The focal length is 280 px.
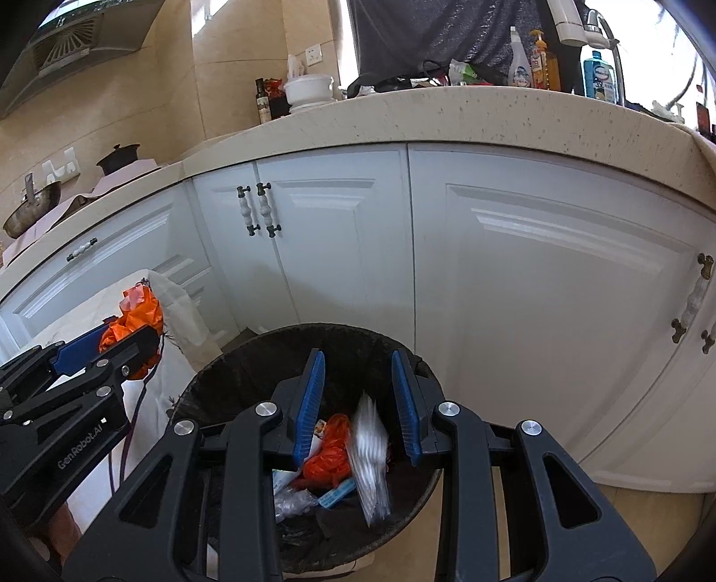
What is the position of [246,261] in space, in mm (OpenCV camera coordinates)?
(-316, -76, 728)

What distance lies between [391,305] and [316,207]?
8.28 inches

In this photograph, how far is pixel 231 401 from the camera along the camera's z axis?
0.286 m

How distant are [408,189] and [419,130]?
9.0 centimetres

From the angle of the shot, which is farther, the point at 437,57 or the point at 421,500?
the point at 437,57

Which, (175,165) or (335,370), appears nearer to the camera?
(335,370)

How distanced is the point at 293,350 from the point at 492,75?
0.862m

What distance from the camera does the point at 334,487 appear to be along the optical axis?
25.4 cm

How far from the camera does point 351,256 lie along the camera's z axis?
1.531 feet

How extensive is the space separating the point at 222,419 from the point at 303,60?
4.000 ft

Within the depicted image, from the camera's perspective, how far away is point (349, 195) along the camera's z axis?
40.0 centimetres

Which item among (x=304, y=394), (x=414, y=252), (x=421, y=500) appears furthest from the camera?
(x=414, y=252)

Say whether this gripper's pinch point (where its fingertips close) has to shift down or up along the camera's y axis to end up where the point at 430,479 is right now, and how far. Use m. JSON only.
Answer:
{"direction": "down", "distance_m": 0.097}

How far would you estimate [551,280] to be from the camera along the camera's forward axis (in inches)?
10.71

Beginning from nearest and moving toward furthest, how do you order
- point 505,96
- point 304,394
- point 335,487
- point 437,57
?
point 304,394
point 505,96
point 335,487
point 437,57

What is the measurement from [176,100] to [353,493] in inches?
52.89

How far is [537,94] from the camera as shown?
16.1 centimetres

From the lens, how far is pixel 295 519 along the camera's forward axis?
0.734 ft

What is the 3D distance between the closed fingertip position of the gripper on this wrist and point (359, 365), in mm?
194

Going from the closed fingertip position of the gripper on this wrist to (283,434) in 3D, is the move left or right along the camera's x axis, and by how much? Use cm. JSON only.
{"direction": "left", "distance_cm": 2.3}

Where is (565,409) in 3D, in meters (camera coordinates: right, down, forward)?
(0.340, 0.200, 0.330)

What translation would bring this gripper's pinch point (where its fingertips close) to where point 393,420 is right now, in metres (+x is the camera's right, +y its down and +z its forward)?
(0.037, 0.111, 0.157)

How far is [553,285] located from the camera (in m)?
0.273

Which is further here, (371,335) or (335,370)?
(335,370)

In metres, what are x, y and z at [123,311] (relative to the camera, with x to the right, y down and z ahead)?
(-0.143, 0.014, 0.122)

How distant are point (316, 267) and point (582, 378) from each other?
51.3 cm

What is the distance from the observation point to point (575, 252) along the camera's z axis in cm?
23.7
